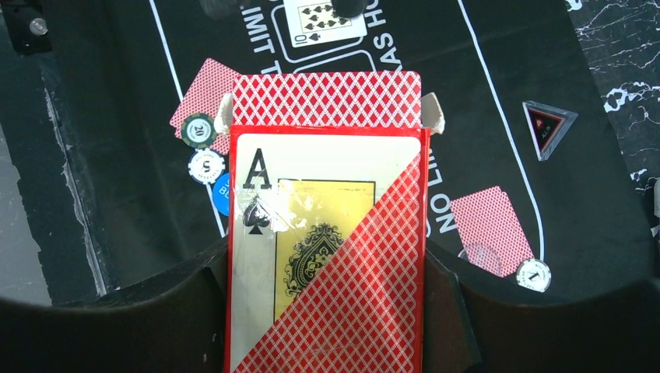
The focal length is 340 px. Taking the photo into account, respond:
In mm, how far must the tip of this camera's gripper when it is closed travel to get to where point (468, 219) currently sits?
279

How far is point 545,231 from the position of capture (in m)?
0.38

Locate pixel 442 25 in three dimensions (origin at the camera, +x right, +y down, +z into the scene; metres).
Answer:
(0.132, -0.195, 0.396)

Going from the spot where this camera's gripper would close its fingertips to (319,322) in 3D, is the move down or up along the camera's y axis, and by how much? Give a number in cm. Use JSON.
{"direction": "down", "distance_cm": 2.2}

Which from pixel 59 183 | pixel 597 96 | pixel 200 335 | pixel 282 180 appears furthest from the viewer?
pixel 597 96

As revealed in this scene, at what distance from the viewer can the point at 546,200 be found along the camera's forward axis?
1.261ft

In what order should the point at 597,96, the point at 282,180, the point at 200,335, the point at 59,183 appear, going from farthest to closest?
1. the point at 597,96
2. the point at 59,183
3. the point at 282,180
4. the point at 200,335

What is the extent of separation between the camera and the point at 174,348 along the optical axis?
0.242 feet

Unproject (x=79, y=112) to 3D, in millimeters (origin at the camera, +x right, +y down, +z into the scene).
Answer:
(-278, -86, 369)

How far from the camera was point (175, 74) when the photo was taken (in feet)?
1.24

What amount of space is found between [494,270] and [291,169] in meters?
0.34

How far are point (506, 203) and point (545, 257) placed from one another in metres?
0.08

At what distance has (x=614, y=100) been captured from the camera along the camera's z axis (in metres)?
0.40

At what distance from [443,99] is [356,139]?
318mm

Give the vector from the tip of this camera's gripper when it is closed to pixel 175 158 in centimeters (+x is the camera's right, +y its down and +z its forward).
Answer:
(-16.9, -5.4, 22.1)

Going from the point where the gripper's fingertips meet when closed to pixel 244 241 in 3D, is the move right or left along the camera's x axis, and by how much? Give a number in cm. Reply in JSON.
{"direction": "left", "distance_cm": 2.6}

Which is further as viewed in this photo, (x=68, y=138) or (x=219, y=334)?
(x=68, y=138)

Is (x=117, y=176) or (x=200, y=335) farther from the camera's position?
(x=117, y=176)

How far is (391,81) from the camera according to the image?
110mm

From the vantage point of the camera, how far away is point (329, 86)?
0.364 ft

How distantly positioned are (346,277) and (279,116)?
0.186 ft

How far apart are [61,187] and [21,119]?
0.09 m

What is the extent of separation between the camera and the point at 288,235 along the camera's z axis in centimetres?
10.8

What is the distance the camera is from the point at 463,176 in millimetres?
382

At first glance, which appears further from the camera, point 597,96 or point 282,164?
point 597,96

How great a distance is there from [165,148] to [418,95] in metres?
0.34

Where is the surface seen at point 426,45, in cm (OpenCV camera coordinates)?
(11.2, -16.9, 39.3)
